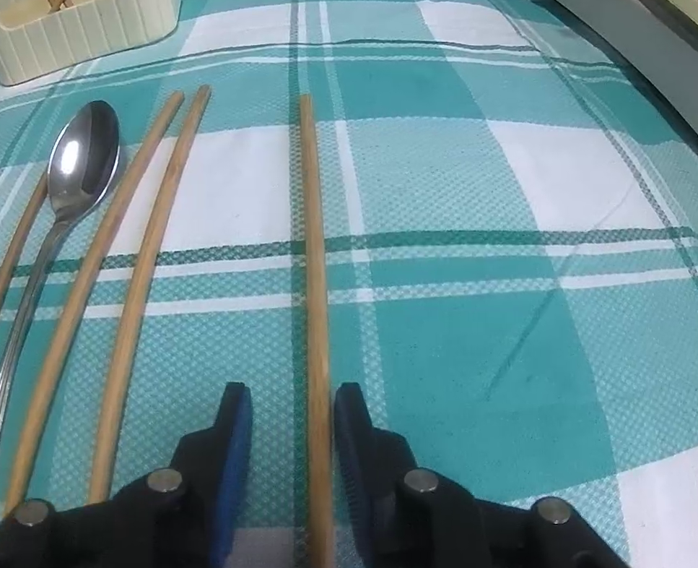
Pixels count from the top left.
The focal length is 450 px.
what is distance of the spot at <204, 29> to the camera Around 273 mm.
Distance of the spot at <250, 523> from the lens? Somewhere near 103 mm.
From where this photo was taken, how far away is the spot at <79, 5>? That's 219 mm.
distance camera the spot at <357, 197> Roughly 173 mm.
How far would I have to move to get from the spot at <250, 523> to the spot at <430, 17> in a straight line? Straight line: 335 mm.
